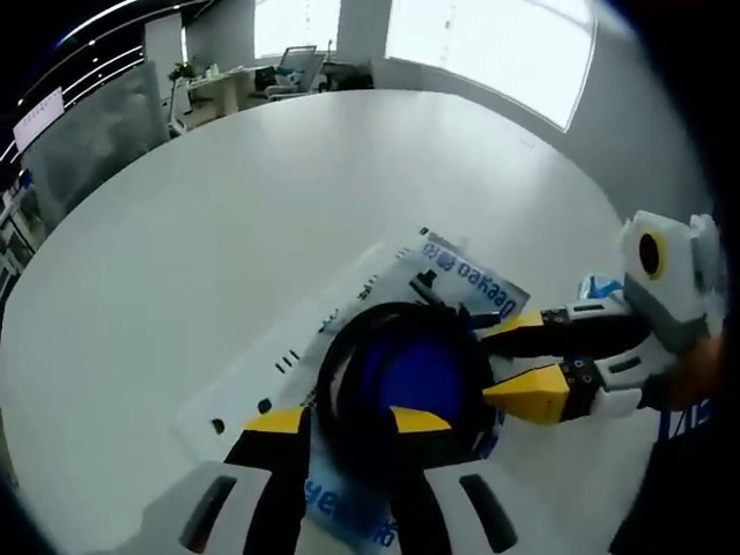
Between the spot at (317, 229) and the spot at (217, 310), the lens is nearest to the spot at (217, 310).
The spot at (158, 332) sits 15 centimetres from the camera.
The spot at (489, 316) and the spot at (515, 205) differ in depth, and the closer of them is the spot at (489, 316).
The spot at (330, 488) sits 10 centimetres from the camera.
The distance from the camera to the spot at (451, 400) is 12 centimetres.
